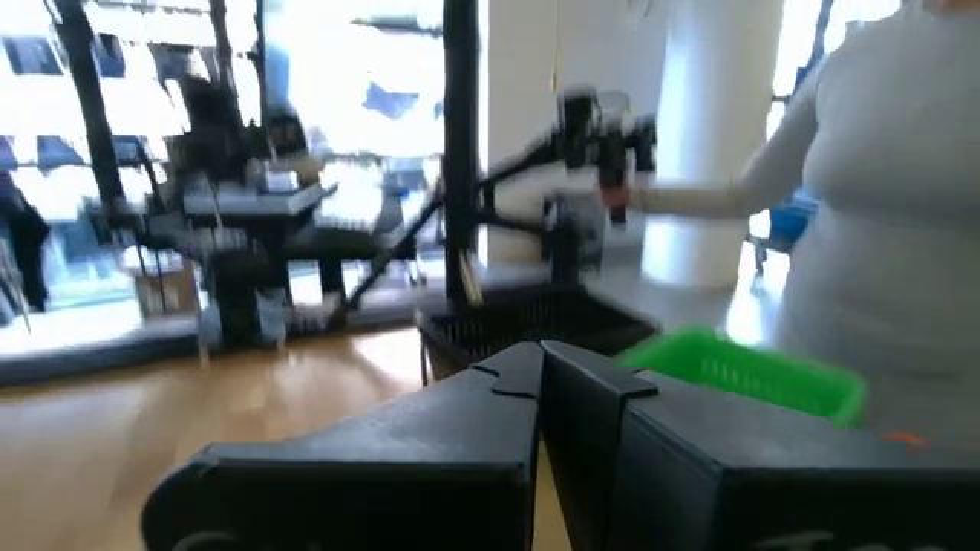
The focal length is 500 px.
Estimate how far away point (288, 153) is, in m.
0.65
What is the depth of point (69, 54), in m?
0.81
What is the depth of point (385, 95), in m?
2.69
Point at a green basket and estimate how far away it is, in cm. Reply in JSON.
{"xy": [807, 387], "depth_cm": 30.9}
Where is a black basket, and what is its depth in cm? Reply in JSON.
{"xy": [539, 312], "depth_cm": 44.8}
